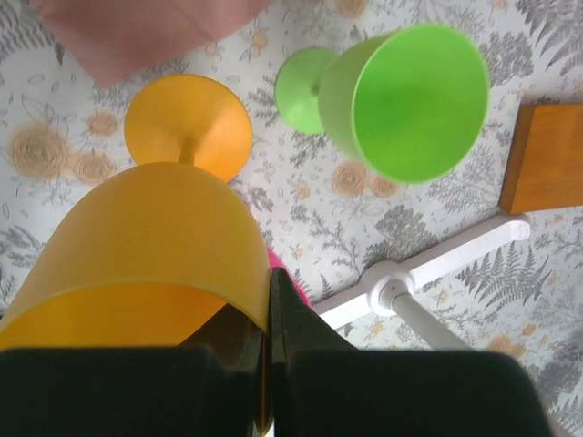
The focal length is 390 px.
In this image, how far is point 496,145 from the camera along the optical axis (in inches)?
17.34

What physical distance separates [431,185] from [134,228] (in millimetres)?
389

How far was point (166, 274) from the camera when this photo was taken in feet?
0.276

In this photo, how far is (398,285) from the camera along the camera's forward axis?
16.68 inches

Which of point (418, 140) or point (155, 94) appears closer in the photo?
point (155, 94)

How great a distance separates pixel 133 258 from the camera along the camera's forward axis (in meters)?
0.086

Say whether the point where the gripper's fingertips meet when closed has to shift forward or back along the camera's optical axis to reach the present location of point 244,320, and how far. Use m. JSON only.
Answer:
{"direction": "back", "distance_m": 0.057}

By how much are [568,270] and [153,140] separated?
583mm

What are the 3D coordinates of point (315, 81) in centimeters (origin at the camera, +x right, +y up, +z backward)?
(2.1, 12.2, -35.0)

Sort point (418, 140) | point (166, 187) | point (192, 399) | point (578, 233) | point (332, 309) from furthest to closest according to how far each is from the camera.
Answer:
point (578, 233), point (332, 309), point (418, 140), point (166, 187), point (192, 399)

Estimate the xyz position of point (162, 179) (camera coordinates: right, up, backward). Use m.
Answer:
(-0.040, 0.012, -0.119)

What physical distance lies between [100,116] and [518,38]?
0.407 metres

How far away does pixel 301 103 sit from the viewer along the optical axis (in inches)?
13.91

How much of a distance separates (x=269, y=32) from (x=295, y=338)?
30.8cm

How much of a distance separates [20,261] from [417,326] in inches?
14.50

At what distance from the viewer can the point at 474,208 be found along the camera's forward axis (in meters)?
0.462

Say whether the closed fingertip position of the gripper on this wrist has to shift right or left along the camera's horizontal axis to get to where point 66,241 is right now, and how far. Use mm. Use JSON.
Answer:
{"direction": "left", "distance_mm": 49}

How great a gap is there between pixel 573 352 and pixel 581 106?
411mm

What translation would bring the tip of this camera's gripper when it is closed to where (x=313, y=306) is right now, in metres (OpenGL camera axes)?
(0.032, -0.078, -0.291)

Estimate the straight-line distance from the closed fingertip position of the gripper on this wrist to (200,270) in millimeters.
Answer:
61

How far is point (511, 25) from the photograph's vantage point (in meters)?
0.394

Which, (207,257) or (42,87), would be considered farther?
(42,87)

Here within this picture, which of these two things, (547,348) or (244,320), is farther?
(547,348)

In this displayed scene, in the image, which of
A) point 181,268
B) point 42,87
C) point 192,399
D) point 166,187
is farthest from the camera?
point 42,87

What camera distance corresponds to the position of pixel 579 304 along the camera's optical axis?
1.935 ft

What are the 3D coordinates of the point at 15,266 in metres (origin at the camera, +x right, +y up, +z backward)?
(-0.242, -0.042, -0.330)

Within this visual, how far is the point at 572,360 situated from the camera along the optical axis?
2.088ft
